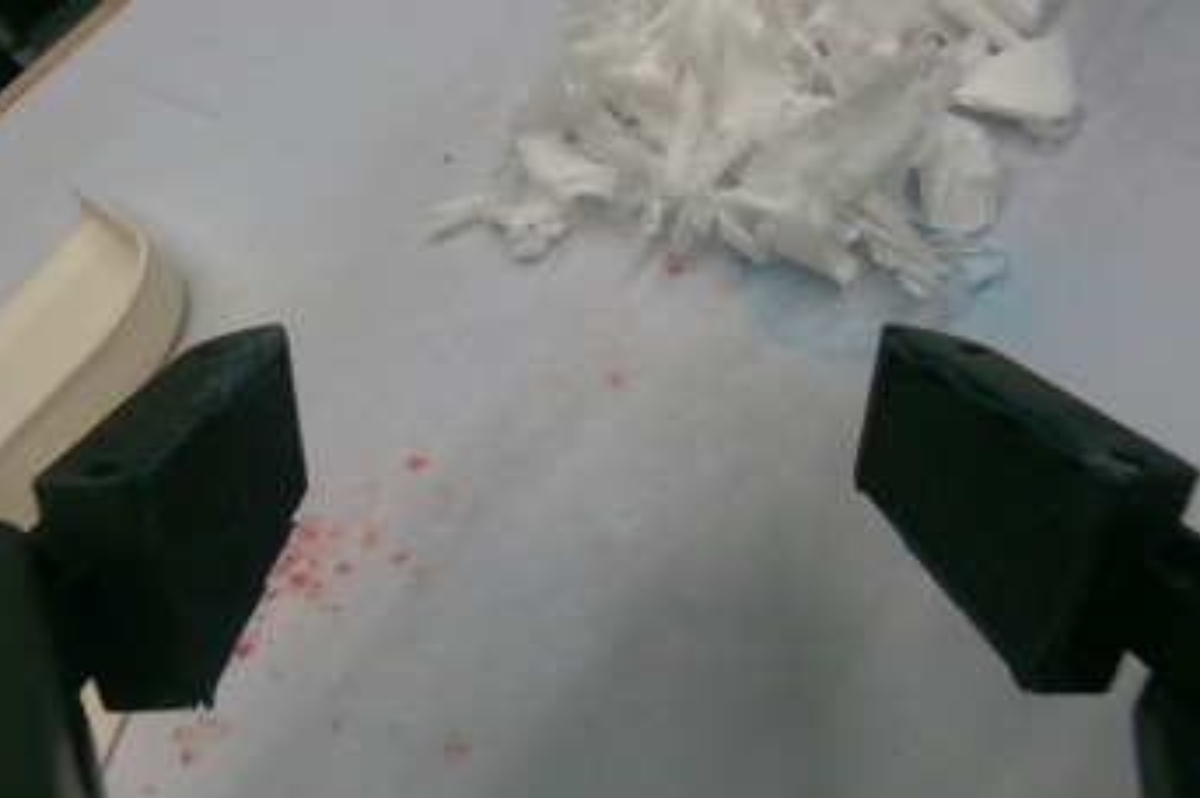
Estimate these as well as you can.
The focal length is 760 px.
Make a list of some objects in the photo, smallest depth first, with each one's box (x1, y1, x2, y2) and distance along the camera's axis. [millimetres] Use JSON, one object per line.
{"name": "red crumb", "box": [171, 710, 227, 766], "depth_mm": 148}
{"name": "white plastic shaving", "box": [434, 0, 1078, 294], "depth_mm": 162}

